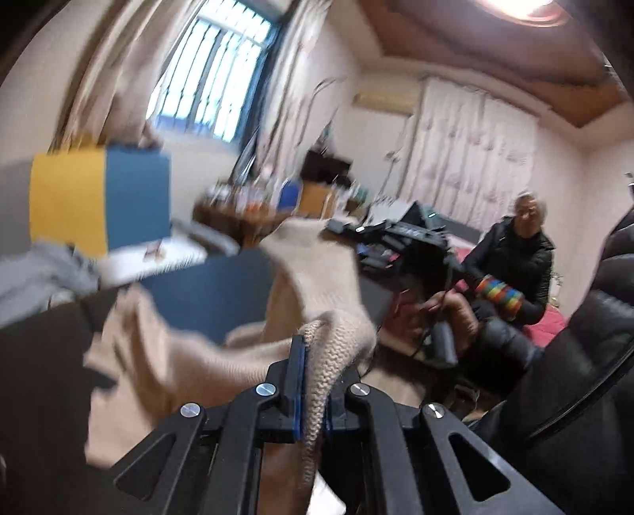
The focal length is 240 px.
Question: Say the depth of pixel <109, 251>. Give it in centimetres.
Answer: That's 79.6 centimetres.

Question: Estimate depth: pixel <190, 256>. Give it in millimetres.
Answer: Roughly 925 millimetres.

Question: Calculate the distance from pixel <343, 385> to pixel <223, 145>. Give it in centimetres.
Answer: About 190.0 centimetres apart.

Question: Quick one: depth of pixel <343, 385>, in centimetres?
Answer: It's 9.0 centimetres away.

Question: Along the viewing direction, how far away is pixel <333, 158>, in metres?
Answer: About 2.597 metres from the camera.

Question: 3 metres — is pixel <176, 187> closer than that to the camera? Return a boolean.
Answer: true

